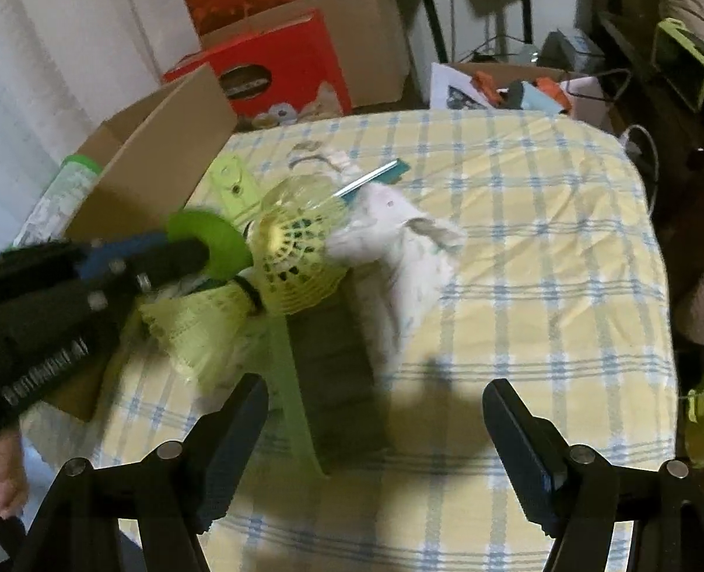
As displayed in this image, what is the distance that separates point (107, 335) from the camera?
9.6 cm

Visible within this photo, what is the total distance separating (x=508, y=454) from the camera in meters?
0.08

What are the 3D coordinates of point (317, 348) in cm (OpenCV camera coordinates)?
(-1.7, 3.0, 17.1)

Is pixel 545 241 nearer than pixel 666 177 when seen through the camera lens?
Yes

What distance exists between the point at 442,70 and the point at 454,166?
1.490 feet

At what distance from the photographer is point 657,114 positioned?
1.028ft

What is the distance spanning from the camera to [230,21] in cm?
53.6

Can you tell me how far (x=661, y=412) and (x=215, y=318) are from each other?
9.78 inches

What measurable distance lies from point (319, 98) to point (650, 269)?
0.59 m

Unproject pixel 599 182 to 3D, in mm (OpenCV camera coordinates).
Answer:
(176, -75, 204)

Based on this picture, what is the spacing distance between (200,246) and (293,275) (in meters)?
0.05

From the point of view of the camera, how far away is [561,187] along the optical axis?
0.701 ft

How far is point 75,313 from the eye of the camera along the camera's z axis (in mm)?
87

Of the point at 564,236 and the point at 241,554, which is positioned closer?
the point at 241,554

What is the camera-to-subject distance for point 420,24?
78.9 centimetres

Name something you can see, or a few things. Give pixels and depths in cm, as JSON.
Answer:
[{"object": "table", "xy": [529, 247], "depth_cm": 19.7}, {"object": "green disc", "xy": [209, 241], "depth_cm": 16.1}]

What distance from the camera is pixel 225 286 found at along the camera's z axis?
19.7 cm

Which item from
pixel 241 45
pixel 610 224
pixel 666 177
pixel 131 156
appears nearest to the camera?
pixel 610 224
